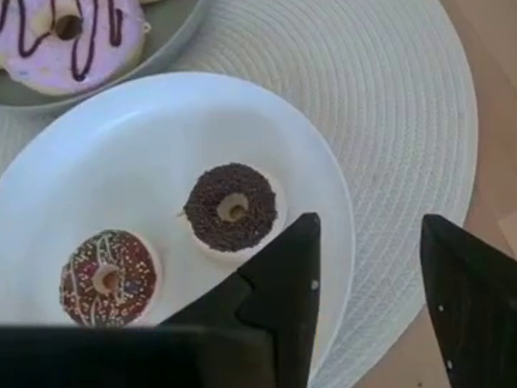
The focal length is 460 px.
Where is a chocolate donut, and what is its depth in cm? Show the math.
Position in the image: (108, 281)
Opposite edges: (61, 274), (157, 282)
Span in pixels = √((157 - 61)² + (282 - 274)²) = 96 px
Real span ≈ 4.6 cm
Depth = focal length · real span / span in pixels = 460 · 4.6 / 96 = 22.0 cm
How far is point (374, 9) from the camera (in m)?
0.288
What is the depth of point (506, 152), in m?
0.244
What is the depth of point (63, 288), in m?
0.215
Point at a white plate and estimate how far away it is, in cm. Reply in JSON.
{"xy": [105, 172], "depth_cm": 25.9}
